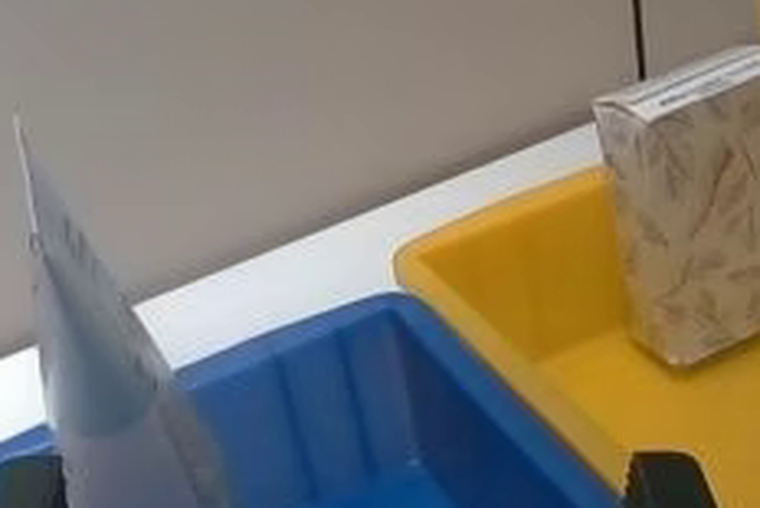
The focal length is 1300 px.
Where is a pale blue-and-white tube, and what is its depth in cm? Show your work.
Pixel: (135, 489)
Endpoints: (50, 425), (176, 380)
Span in pixels = sqrt((176 - 50)^2 + (425 - 380)^2) = 134 px
Physical span ≈ 3.6 cm
Distance from the camera = focal length * physical span / span in pixels = 1300 * 3.6 / 134 = 34.9 cm
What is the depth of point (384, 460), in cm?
46.6
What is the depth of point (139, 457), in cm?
34.8
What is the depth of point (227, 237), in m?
0.636
